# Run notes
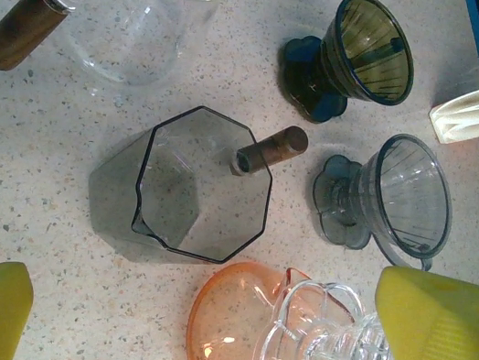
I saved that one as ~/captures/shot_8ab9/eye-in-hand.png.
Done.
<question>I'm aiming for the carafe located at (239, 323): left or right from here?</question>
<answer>right</answer>
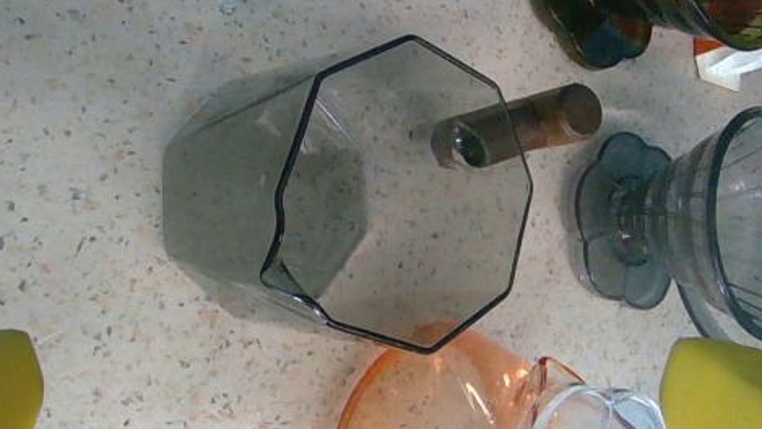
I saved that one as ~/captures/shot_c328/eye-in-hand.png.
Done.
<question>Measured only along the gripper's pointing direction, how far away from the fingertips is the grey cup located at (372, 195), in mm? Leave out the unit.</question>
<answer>69</answer>
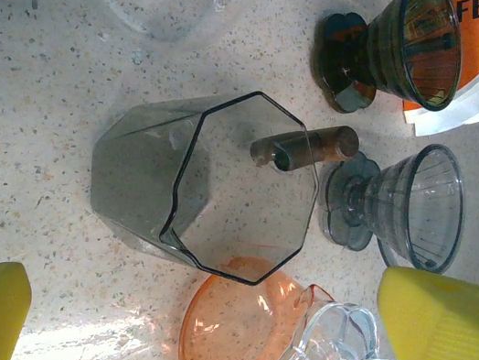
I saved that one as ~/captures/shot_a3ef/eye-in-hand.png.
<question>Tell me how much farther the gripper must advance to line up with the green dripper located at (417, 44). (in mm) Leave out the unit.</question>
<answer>266</answer>
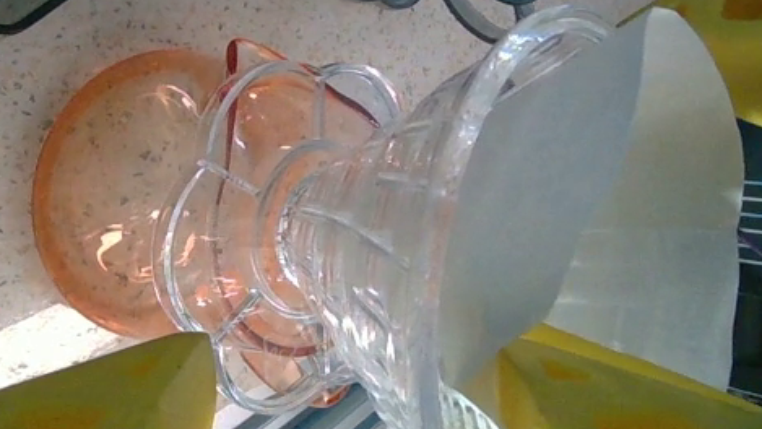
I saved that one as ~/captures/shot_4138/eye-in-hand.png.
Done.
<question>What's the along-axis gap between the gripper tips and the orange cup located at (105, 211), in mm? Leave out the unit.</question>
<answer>119</answer>
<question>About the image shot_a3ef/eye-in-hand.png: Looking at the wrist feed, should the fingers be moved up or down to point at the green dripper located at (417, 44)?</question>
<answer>up</answer>
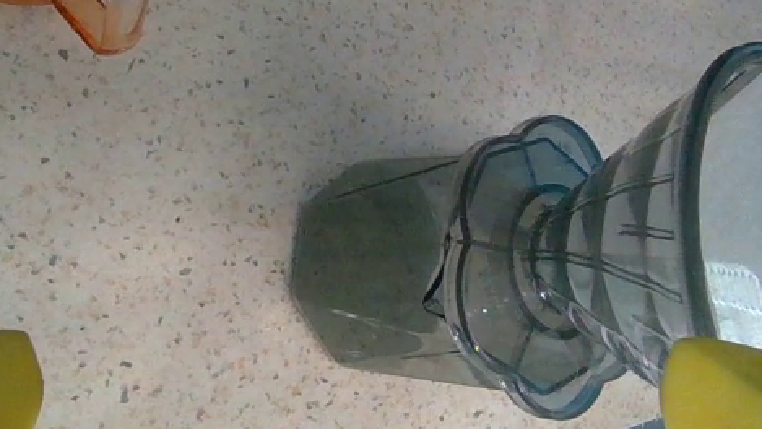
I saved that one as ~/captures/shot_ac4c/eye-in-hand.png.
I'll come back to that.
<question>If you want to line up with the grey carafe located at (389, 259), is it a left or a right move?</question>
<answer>right</answer>
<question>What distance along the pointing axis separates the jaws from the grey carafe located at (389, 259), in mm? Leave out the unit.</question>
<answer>100</answer>
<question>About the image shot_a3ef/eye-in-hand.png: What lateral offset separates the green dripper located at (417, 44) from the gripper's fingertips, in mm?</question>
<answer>194 to the right</answer>
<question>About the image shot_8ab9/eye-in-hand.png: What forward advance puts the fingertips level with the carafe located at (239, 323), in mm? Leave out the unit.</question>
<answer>126</answer>
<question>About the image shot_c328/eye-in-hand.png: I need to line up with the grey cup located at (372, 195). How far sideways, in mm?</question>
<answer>6 to the right</answer>
